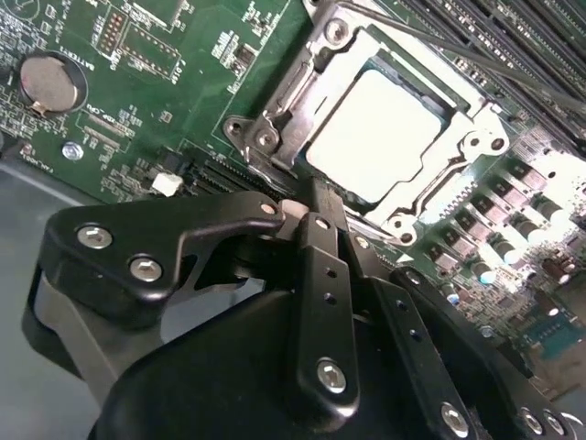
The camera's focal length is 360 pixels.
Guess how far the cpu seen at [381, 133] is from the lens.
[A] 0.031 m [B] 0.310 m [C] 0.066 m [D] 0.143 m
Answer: [D] 0.143 m
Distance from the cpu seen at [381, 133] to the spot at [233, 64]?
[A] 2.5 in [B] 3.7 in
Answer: [A] 2.5 in
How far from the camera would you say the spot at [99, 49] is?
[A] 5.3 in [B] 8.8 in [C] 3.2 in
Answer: [A] 5.3 in
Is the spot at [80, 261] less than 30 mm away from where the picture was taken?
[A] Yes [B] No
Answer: [B] No
